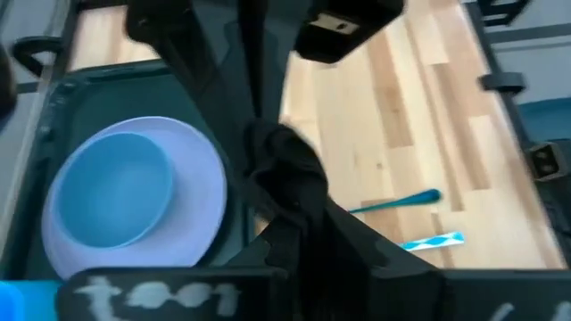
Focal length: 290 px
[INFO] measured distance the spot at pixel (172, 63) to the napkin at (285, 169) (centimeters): 6.8
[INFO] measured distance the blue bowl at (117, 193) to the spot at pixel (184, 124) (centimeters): 13.5
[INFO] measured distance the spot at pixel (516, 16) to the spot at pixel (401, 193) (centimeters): 59.0
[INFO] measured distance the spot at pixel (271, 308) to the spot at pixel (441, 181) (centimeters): 41.9
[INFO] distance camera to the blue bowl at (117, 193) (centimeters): 40.7
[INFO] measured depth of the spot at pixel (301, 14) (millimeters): 117
